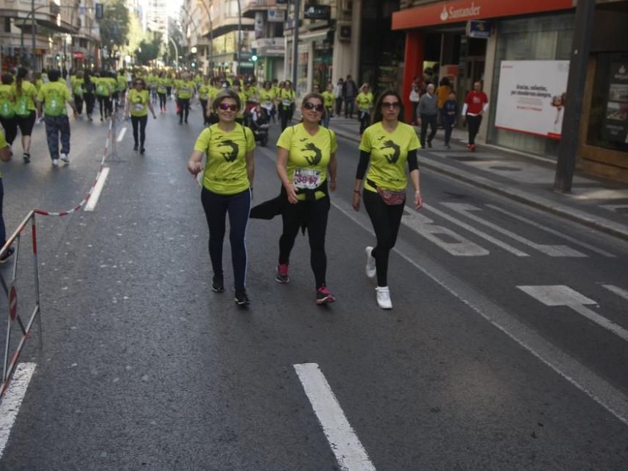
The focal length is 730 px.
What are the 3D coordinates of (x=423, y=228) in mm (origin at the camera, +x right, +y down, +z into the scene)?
(1529, -97, 10125)

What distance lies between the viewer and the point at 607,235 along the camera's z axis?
10.4 m

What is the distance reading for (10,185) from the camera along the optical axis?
39.5 feet

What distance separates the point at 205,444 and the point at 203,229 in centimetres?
554

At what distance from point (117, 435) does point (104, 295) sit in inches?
104

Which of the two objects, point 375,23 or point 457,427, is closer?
point 457,427

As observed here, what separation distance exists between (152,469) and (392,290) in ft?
12.5

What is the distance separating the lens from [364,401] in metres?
4.51

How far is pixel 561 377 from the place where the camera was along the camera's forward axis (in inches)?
199

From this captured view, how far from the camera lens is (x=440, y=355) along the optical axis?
5352 millimetres

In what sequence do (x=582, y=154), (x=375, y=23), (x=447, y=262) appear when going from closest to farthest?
(x=447, y=262), (x=582, y=154), (x=375, y=23)

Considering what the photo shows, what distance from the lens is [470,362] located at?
5.25 metres

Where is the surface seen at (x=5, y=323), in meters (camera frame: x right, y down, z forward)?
(-2.38, 0.68, 5.61)

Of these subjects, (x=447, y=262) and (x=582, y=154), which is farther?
(x=582, y=154)

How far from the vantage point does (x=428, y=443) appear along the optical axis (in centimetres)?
401

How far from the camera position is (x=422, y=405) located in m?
4.49

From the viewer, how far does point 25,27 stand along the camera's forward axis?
235 feet

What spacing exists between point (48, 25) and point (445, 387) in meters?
72.6

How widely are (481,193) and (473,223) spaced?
10.9ft

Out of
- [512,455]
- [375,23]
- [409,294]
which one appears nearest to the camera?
[512,455]

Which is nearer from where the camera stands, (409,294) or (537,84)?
(409,294)

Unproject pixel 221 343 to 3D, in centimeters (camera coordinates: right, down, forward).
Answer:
(-69, 80, 541)

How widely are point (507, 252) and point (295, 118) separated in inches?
1080
